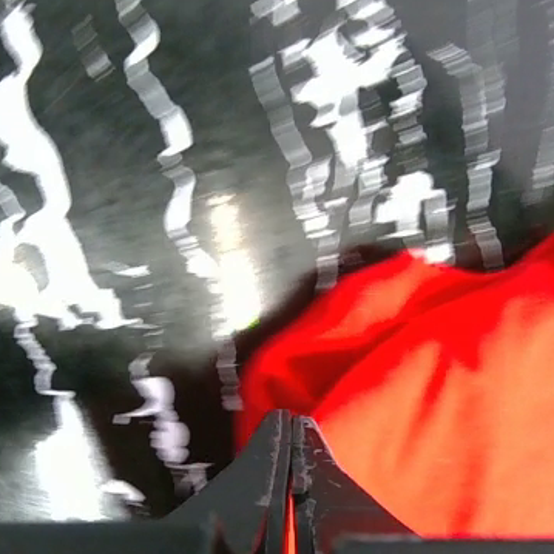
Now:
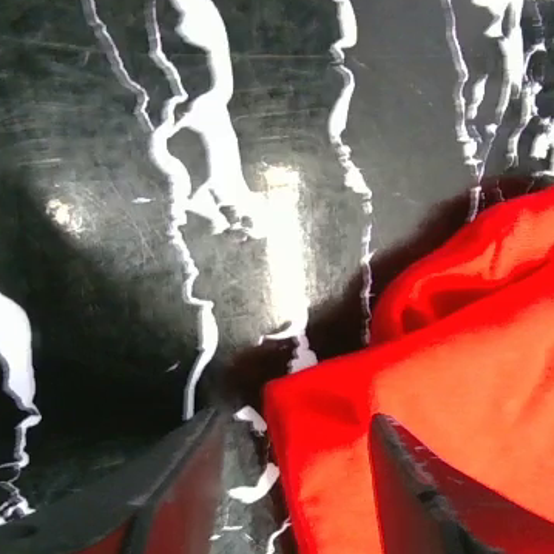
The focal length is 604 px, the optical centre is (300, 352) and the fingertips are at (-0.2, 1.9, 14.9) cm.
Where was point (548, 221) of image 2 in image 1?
[399, 286]
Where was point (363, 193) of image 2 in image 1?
[207, 277]
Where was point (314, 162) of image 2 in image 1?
[155, 256]
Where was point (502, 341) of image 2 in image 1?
[370, 402]
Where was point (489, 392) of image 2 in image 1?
[367, 447]
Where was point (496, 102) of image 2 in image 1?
[332, 181]
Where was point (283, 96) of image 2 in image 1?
[119, 202]
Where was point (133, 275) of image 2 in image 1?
out of view
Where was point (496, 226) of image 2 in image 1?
[346, 298]
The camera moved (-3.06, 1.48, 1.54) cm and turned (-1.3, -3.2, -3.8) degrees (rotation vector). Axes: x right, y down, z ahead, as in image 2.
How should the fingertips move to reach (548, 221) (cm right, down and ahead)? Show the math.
Match in image 1: (399, 286)
Lens distortion: small
Without the rotation = (399, 286) rotated by (1.3, 3.2, 3.8) degrees = (439, 279)
Parallax in x = 439 − 548 = -109 px
Pixels from centre = 439 − 300 = 139 px
Depth = (focal length × move right − pixels from centre × move ahead) / parallax = (604 × (-3.06) − 139 × 1.54) / (-109) = (-1848.24 − 214.06) / (-109) = -2062.3 / (-109) = 18.9 cm
Right of the camera = (x − centre x) × depth / focal length = (548 − 300) × 18.9 / 604 = 7.8 cm
Down from the camera = (y − centre y) × depth / focal length = (221 − 352) × 18.9 / 604 = -4.1 cm
From the fingertips = (right, down, depth) − fingertips = (7.8, -4.1, 18.9) − (-0.2, 1.9, 14.9) = (8.0, -6.0, 4.0) cm
Is that point where the fingertips would close? no
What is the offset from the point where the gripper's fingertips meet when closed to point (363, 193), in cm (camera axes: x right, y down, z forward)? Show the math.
Match in image 1: (207, 277)
Lens distortion: small
Without the rotation = (207, 277) rotated by (1.3, 3.2, 3.8) degrees = (247, 259)
Parallax in x = 247 − 363 = -116 px
Pixels from centre = 247 − 300 = -53 px
Depth = (focal length × move right − pixels from centre × move ahead) / parallax = (604 × (-3.06) − (-53) × 1.54) / (-116) = (-1848.24 − (-81.62)) / (-116) = -1766.62 / (-116) = 15.2 cm
Right of the camera = (x − centre x) × depth / focal length = (363 − 300) × 15.2 / 604 = 1.6 cm
Down from the camera = (y − centre y) × depth / focal length = (193 − 352) × 15.2 / 604 = -4.0 cm
From the fingertips = (right, down, depth) − fingertips = (1.6, -4.0, 15.2) − (-0.2, 1.9, 14.9) = (1.8, -5.9, 0.3) cm
Is that point where the fingertips would close? no
